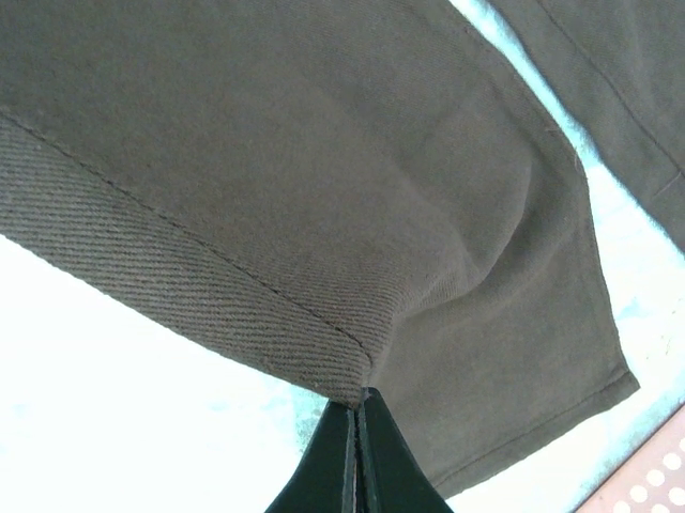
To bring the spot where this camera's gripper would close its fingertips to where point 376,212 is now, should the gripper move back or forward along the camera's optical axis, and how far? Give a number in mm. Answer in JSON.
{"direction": "forward", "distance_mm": 93}

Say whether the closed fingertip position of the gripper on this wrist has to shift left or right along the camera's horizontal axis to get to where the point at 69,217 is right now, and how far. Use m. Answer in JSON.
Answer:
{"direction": "left", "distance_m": 0.064}

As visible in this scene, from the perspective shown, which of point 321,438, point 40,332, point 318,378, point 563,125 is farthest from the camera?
point 563,125

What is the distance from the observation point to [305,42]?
18.7 cm

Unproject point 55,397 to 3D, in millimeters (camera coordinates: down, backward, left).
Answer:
(69, -207, 145)

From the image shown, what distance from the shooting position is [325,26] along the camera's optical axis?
18.8 centimetres

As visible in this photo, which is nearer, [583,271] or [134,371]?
[134,371]

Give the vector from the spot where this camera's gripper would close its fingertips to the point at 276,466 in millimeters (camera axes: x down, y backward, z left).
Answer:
(84, -144, 42)

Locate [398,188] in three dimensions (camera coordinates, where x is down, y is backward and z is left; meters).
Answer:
(-0.033, -0.199, -0.024)

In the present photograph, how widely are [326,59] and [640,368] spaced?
0.893ft

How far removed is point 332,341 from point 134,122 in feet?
0.40

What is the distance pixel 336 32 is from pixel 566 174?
0.463 ft

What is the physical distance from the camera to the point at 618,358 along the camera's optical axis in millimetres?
264

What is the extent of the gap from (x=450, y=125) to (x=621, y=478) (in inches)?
10.48

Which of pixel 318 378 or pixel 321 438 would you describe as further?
pixel 318 378

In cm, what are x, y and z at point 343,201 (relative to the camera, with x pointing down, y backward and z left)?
(-2.5, -18.4, 0.2)

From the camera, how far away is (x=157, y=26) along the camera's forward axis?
6.68 inches

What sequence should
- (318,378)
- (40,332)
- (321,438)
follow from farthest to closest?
1. (40,332)
2. (318,378)
3. (321,438)

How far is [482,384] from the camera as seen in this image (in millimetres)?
243

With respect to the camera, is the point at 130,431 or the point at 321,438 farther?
the point at 130,431

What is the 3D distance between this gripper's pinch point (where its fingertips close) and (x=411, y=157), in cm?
14.1

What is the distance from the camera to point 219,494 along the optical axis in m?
0.24

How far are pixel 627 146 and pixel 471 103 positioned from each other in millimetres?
98

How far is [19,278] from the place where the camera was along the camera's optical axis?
0.19m

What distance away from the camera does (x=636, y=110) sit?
0.23 metres

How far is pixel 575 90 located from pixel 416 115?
3.53 inches

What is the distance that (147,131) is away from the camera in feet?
0.52
